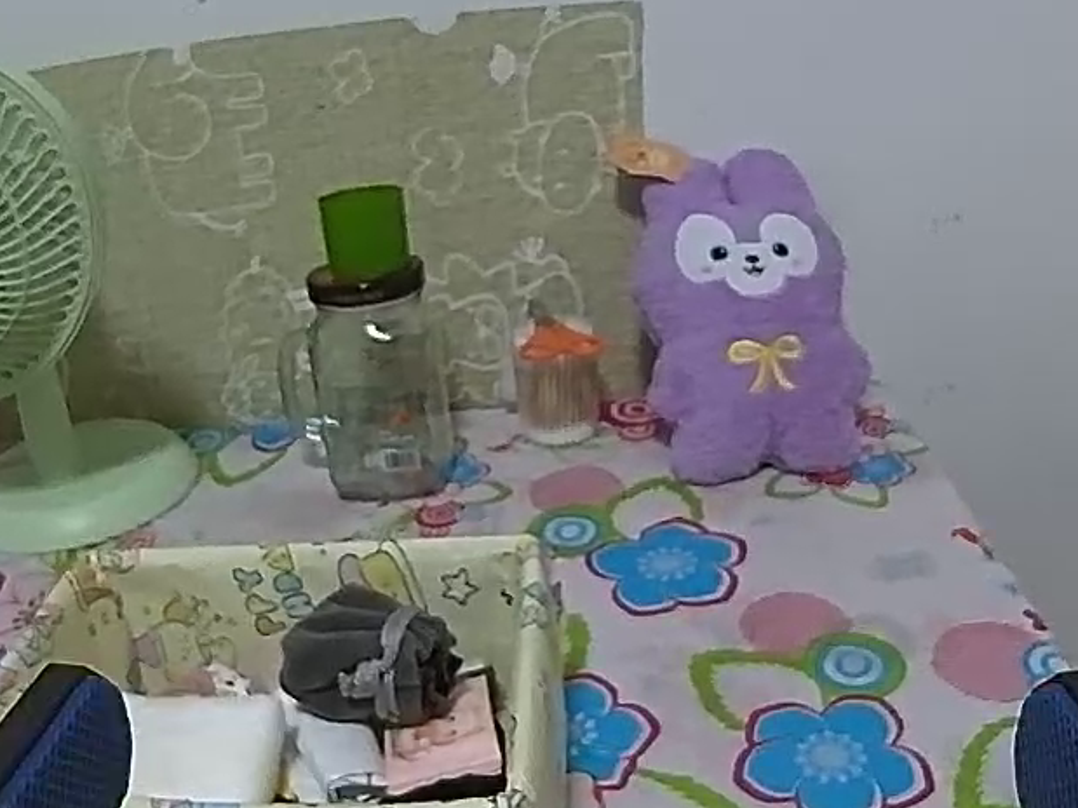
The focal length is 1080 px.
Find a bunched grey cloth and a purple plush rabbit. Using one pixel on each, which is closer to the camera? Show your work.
Bunched grey cloth: at (368, 655), depth ≈ 35.0 cm
Purple plush rabbit: at (751, 319), depth ≈ 63.7 cm
Comparison: 35.0 < 63.7
Closer to the camera: bunched grey cloth
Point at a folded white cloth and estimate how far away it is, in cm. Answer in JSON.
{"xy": [213, 744], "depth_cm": 32.6}
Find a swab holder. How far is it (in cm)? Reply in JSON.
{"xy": [559, 380], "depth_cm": 68.7}
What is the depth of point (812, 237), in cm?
66.7
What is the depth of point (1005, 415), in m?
0.799
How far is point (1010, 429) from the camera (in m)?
0.804
